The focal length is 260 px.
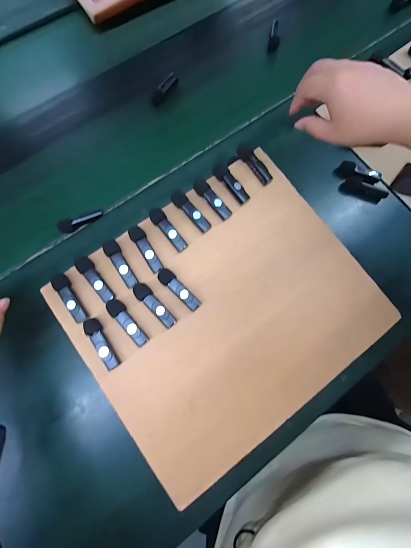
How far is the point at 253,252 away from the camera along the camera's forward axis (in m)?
0.339

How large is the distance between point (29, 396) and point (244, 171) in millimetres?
422

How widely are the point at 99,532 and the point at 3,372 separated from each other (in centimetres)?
24.8

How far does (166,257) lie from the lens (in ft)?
1.072

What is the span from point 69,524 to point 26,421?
139 millimetres

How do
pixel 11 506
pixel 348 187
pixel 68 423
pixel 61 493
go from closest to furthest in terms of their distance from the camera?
pixel 11 506, pixel 61 493, pixel 68 423, pixel 348 187

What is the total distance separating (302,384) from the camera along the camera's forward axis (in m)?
0.309

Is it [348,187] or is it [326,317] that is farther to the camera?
[348,187]

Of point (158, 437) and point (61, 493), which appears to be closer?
point (158, 437)

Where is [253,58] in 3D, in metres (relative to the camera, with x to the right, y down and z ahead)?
(0.091, -0.407, 0.487)

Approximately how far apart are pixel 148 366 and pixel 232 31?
0.642m

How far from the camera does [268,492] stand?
0.372m

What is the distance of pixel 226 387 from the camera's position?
0.308m

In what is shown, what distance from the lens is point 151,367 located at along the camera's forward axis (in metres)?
0.301

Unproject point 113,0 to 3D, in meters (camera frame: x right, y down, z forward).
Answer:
(-0.165, -0.489, 0.462)

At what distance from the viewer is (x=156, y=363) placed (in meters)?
0.302

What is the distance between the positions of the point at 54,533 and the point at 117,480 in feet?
0.301

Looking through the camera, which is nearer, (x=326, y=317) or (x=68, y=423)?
(x=326, y=317)

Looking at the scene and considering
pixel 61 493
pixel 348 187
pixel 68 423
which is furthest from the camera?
pixel 348 187

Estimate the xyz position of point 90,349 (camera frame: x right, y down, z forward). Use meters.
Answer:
(-0.132, 0.087, 0.296)

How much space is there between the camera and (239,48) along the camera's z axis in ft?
1.641

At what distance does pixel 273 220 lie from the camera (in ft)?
1.143

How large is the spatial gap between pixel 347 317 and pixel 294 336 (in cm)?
7.6
